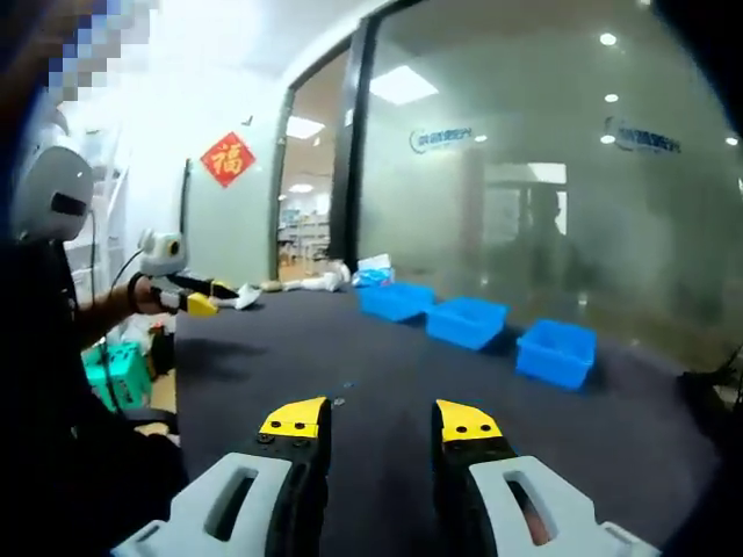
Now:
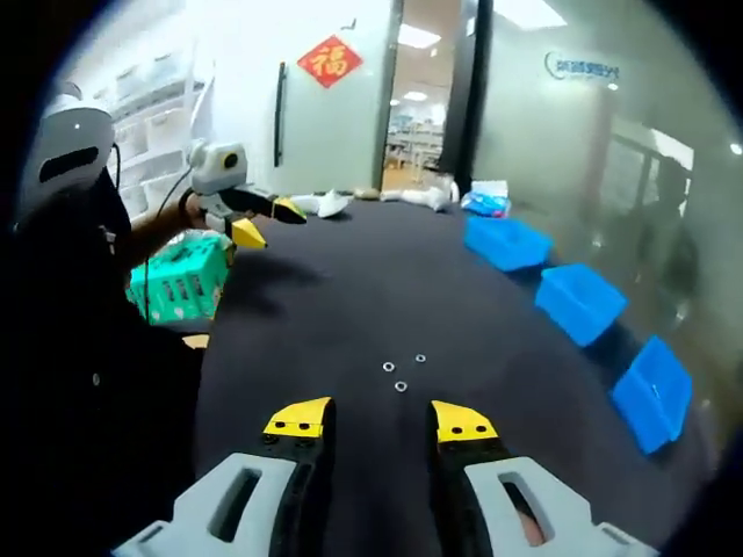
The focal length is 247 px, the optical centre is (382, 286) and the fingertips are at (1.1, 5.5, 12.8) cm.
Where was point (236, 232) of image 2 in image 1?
[191, 305]
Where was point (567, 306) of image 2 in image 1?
[456, 327]
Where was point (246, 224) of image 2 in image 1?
[199, 297]
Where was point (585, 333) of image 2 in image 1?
[478, 340]
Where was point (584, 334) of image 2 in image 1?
[477, 341]
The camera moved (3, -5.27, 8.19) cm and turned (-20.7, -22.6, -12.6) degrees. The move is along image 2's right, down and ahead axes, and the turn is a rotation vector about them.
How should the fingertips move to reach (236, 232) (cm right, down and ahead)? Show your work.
Match in image 1: (191, 305)
Lens distortion: too large to triangulate
Depth by eye ≈ 24.6 cm
Right of the camera ≈ -17.1 cm
Down from the camera ≈ -6.4 cm
Offset = (right, down, depth) - fingertips = (-17.1, -6.4, 24.6) - (1.1, 5.5, 12.8) = (-18.2, -11.9, 11.8) cm
Would closing now pinch that exact spot? no
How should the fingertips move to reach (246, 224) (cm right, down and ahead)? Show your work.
Match in image 1: (199, 297)
Lens distortion: too large to triangulate
Depth by eye ≈ 24.9 cm
Right of the camera ≈ -15.9 cm
Down from the camera ≈ -7.3 cm
Offset = (right, down, depth) - fingertips = (-15.9, -7.3, 24.9) - (1.1, 5.5, 12.8) = (-17.0, -12.8, 12.1) cm
Would closing now pinch that exact spot? no
